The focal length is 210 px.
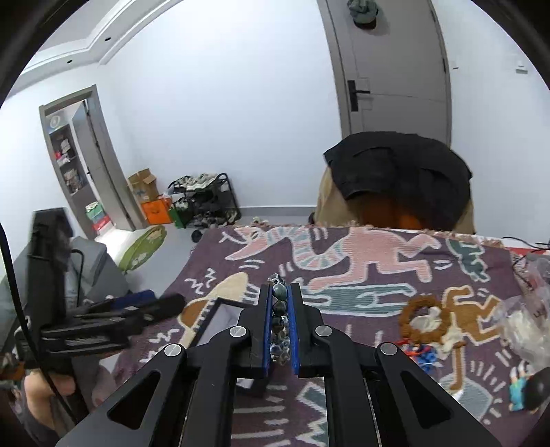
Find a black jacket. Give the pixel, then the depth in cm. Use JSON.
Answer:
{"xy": [395, 171], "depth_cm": 52.1}

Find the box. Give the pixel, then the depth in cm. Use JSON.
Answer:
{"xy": [220, 317], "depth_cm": 29.7}

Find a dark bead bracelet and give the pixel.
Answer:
[279,311]

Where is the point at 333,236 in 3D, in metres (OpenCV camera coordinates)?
(0.113, -0.001, 0.426)

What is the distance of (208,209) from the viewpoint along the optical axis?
73.39 inches

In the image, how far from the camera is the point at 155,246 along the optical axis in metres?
2.00

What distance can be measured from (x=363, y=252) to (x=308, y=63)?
142.4 centimetres

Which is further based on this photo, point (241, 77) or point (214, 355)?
point (241, 77)

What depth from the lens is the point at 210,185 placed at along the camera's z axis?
68.34 inches

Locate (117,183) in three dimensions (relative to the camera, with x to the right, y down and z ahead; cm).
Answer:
(-203.1, -67.6, 203.5)

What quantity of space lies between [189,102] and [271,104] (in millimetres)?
762

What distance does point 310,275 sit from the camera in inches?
15.01

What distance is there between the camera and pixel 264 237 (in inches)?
18.91

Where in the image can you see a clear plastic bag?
(529, 319)

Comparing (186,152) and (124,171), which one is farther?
(124,171)

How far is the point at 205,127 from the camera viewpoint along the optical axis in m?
1.60

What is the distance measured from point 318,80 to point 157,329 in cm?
160.2

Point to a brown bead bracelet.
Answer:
(426, 315)

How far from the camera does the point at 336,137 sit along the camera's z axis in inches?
55.36

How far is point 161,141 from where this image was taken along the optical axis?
178.3 cm

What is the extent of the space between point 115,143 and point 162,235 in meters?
1.39
